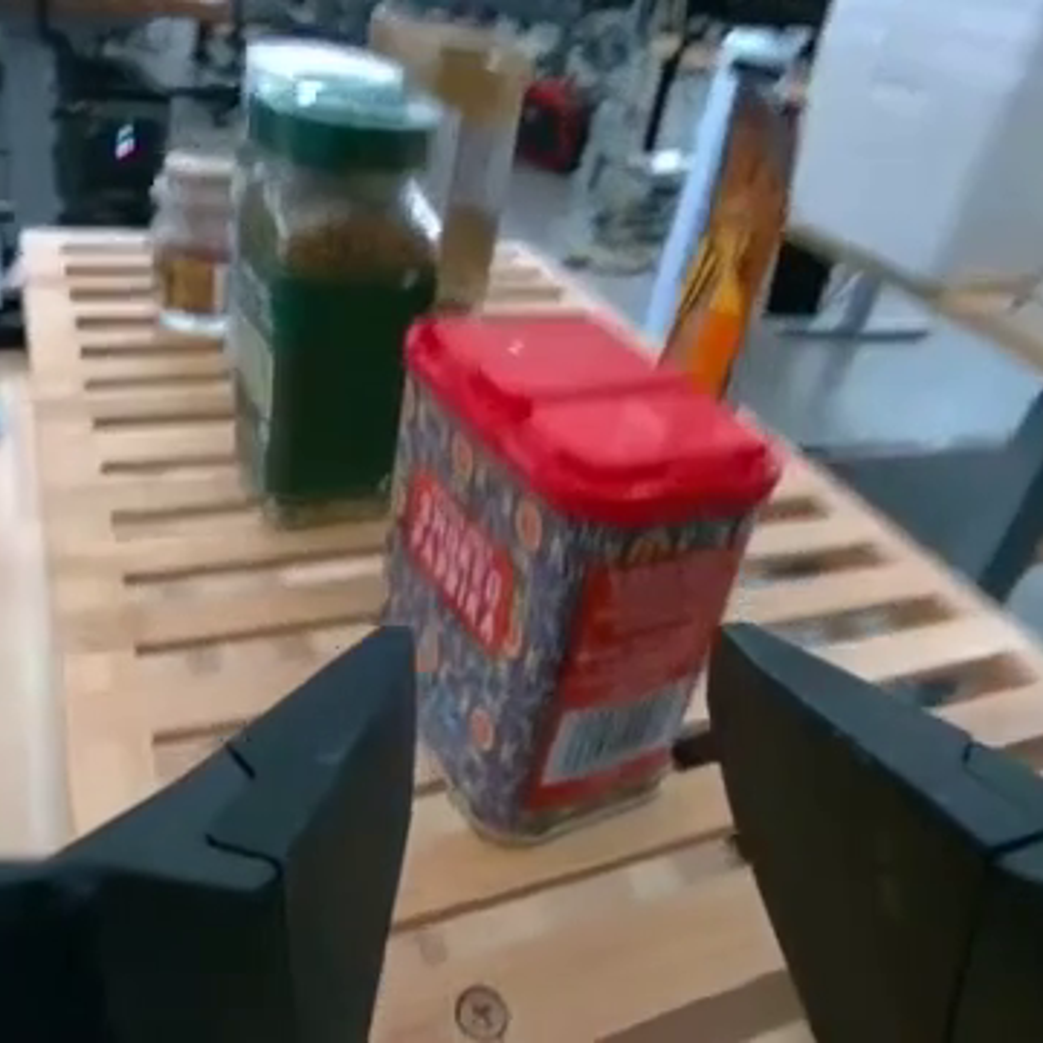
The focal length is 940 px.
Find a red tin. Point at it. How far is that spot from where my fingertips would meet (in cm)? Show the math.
Where the fingertips would meet: pixel (566, 680), depth ~ 10.9 cm
Red tin: pixel (563, 606), depth ~ 15.0 cm
Ahead = object depth - fingertip depth = 15.0 - 10.9 = 4.1 cm
Right of the fingertips ~ 0.4 cm
Down from the fingertips ~ -0.5 cm
Straight-line distance = sqrt(ahead**2 + right**2 + down**2) = sqrt(4.1**2 + 0.4**2 + (-0.5)**2) = 4.1 cm
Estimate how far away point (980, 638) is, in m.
0.26
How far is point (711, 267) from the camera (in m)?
0.23
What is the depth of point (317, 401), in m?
0.23
